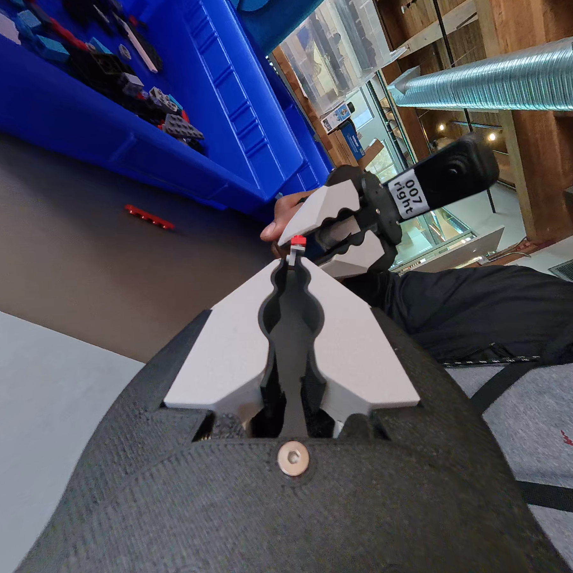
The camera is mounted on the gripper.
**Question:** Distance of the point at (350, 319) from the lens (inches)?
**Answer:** 3.5 in

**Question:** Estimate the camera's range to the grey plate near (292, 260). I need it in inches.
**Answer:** 5.4 in

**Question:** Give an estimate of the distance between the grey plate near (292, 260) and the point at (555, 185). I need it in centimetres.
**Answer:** 481.4 cm

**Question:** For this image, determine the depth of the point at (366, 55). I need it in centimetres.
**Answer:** 132.0 cm

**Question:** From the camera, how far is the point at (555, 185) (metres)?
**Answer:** 3.199 m

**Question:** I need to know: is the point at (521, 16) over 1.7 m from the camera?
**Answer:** yep

